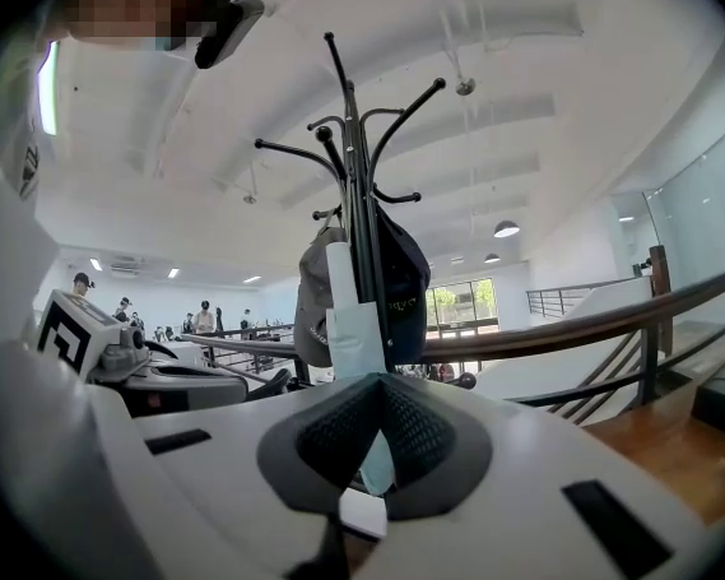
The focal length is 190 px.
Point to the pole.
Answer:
(359, 154)

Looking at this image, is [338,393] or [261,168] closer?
[338,393]

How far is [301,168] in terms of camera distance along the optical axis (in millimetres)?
3023

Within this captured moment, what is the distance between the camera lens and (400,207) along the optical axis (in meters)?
4.34

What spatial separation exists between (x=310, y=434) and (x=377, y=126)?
11.435ft

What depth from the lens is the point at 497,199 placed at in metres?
3.72

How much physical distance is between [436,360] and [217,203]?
4586 mm

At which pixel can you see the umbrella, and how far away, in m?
(348, 320), 0.214 m

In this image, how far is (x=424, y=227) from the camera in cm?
511.4

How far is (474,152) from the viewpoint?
2673 millimetres

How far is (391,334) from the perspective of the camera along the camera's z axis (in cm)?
29.4

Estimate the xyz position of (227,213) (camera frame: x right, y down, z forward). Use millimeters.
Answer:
(-2905, -1599, 3547)

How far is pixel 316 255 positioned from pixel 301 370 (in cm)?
75.8

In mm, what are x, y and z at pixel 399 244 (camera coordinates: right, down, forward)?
(60, -75, 305)

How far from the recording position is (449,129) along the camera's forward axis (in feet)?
7.63

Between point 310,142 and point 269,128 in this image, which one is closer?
point 269,128

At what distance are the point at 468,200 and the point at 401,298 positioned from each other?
4.85 metres

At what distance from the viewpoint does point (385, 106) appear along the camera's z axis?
203.2cm

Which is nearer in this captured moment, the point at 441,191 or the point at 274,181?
the point at 274,181
